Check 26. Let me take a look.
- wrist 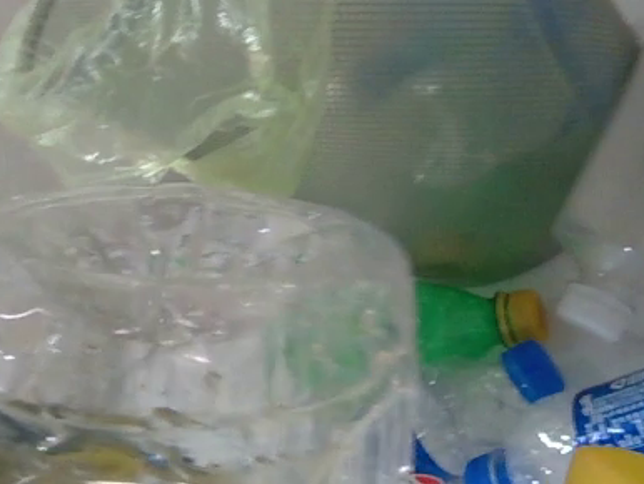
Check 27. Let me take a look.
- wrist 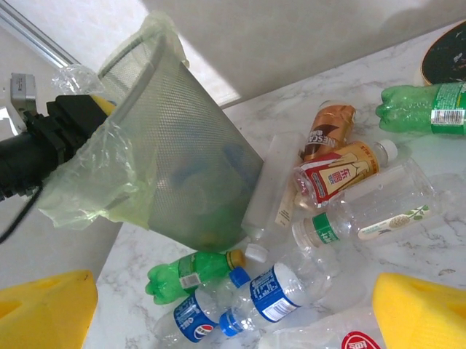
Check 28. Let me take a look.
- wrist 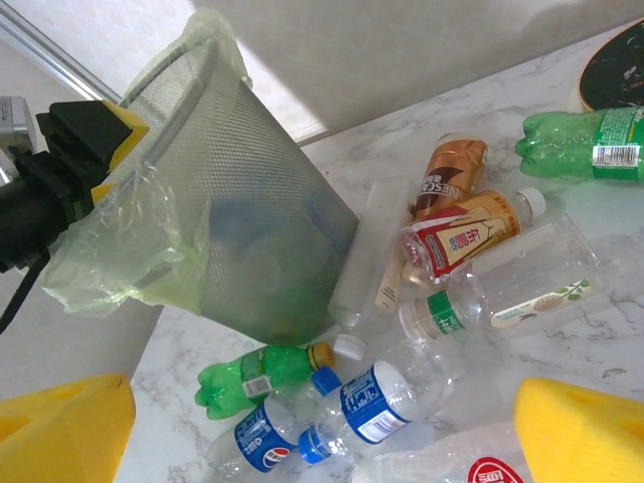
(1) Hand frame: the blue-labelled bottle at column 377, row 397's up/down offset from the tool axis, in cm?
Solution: 17.6cm down
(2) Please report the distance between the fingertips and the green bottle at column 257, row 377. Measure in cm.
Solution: approximately 35.2cm
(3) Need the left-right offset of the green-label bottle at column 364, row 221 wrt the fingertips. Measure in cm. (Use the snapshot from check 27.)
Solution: 14.4cm to the right
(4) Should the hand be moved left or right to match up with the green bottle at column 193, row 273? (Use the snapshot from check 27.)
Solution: left
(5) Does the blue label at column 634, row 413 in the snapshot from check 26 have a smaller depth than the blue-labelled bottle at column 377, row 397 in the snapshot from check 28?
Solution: yes
